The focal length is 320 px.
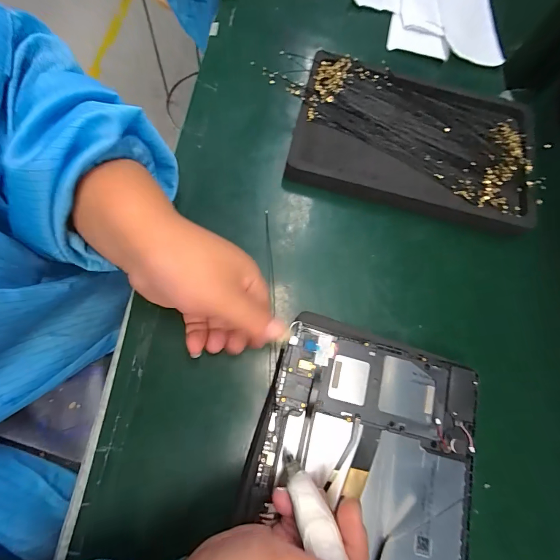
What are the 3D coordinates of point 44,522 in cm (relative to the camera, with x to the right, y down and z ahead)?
(-16.1, 16.6, 21.9)

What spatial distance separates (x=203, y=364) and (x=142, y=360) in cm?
4.8

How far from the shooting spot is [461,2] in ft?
1.26

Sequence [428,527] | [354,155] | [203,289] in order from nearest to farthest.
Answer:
[203,289] → [428,527] → [354,155]

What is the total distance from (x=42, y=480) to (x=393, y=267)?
0.31 meters

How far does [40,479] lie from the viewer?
21.1cm

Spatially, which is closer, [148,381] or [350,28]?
[148,381]

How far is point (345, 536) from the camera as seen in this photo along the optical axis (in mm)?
172

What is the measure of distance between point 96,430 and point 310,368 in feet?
0.54

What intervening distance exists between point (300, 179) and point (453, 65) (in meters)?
0.25

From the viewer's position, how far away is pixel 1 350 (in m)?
0.20

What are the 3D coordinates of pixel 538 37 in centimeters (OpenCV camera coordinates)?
(26.9, -25.2, 33.4)

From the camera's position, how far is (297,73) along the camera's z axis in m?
0.33

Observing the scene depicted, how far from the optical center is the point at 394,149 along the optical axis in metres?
0.32

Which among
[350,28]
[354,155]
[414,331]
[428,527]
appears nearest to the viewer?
[428,527]

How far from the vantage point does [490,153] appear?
0.32m

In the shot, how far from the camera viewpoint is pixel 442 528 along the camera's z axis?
217 millimetres

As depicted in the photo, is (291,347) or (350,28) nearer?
(291,347)

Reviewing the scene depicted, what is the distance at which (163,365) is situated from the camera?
26.2 cm

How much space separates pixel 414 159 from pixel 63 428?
381 mm

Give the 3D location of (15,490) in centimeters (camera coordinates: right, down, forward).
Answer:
(-16.1, 12.8, 19.5)

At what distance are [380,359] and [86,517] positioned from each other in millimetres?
237
